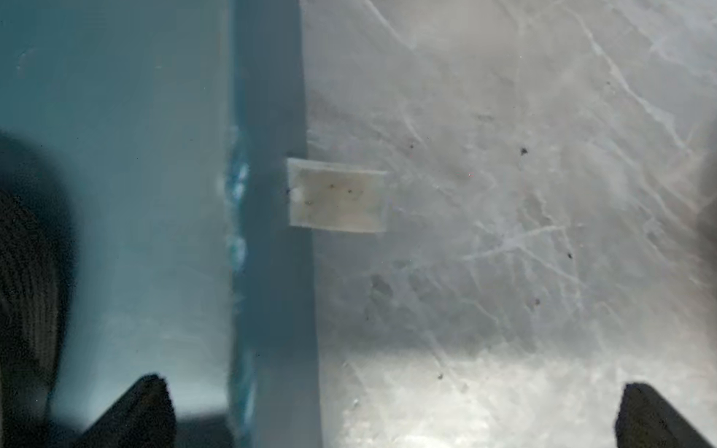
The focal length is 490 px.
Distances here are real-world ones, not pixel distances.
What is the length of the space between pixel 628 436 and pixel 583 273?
5.8 cm

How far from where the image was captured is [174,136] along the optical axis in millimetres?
148

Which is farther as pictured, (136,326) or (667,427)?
(136,326)

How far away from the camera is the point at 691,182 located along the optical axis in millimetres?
142

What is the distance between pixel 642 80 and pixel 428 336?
0.324 ft

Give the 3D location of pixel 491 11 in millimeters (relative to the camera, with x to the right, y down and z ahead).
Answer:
(41, -61, 141)

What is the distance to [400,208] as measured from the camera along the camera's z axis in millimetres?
147

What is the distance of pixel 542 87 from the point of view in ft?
0.465

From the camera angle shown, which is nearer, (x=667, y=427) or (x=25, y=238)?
(x=667, y=427)

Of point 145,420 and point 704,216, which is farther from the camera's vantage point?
point 704,216

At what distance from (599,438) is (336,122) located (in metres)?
0.117

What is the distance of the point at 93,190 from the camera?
5.94 inches

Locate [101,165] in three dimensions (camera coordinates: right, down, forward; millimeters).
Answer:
(-73, -17, 150)

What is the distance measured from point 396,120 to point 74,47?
0.095 m

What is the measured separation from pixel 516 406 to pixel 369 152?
0.082 metres

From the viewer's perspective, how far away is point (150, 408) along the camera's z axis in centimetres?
9.2

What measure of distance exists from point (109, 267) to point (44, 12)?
0.071 meters

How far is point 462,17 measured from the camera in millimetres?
141

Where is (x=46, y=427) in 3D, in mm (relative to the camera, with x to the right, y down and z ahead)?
(-81, 48, 153)

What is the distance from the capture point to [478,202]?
146mm

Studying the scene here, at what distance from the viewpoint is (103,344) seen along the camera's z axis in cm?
15.4
